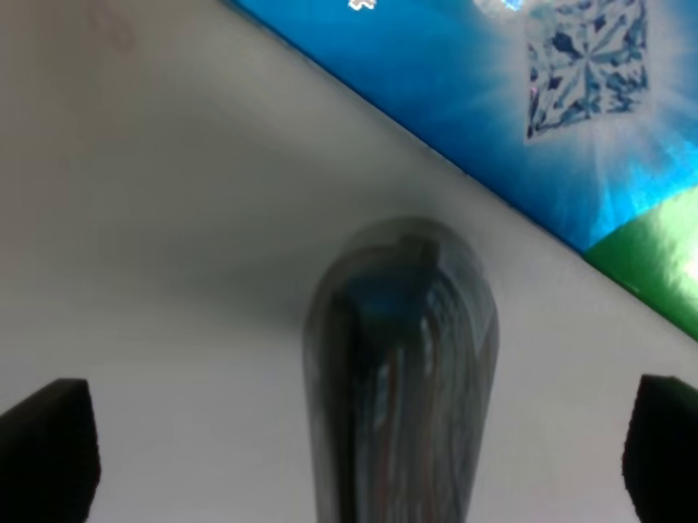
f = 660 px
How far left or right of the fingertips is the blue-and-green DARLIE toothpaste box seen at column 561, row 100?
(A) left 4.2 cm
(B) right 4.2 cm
B
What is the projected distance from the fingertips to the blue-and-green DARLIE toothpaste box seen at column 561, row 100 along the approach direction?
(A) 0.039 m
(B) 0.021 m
A
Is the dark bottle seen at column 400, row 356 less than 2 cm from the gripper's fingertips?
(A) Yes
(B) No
B
